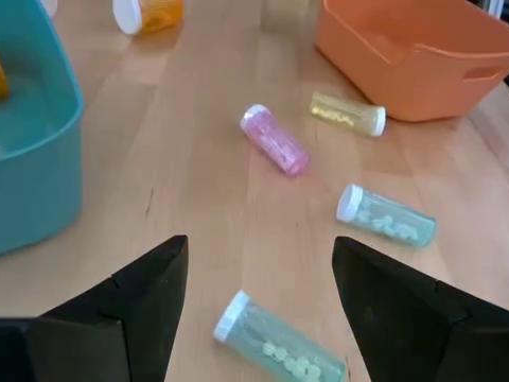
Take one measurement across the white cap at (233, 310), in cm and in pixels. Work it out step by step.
Real span ≈ 2.7 cm
Edge pixels: (217, 339), (244, 292)
Span in the image = √((244 − 217)² + (339 − 292)²) = 54 px
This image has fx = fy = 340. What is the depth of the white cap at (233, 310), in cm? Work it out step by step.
Distance = focal length × real span / span in the image = 340 × 2.7 / 54 = 17.0 cm
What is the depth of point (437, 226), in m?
0.27
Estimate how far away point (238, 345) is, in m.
0.17
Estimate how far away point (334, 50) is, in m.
0.40
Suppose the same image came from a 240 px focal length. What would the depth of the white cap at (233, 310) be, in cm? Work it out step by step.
Distance = focal length × real span / span in the image = 240 × 2.7 / 54 = 12.0 cm
